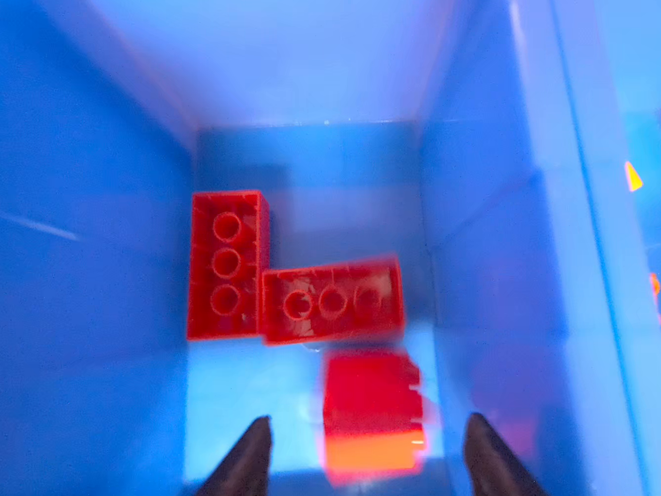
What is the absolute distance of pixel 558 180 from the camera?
0.069m

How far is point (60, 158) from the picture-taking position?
0.360ft

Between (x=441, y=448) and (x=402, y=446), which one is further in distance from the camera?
(x=441, y=448)

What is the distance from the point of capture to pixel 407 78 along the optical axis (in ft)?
0.510

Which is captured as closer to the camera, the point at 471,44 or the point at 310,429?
the point at 471,44

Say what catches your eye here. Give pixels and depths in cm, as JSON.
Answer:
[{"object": "blurred red studded brick", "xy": [372, 400], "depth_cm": 13.4}]

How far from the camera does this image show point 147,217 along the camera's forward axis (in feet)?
0.491

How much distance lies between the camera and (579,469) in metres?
0.062

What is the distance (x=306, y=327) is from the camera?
0.499 feet

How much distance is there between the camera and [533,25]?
77 mm

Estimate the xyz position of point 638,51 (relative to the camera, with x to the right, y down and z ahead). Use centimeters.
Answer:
(14.4, -8.6, 13.8)

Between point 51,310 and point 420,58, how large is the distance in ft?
0.513

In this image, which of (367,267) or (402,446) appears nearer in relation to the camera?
(402,446)

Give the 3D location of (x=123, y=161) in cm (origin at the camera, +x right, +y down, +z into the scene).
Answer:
(-7.8, -3.1, 13.7)

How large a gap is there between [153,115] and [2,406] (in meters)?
0.112

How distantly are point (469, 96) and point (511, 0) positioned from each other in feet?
0.094

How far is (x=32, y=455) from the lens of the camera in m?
0.096

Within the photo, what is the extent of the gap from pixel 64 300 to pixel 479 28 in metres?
0.145
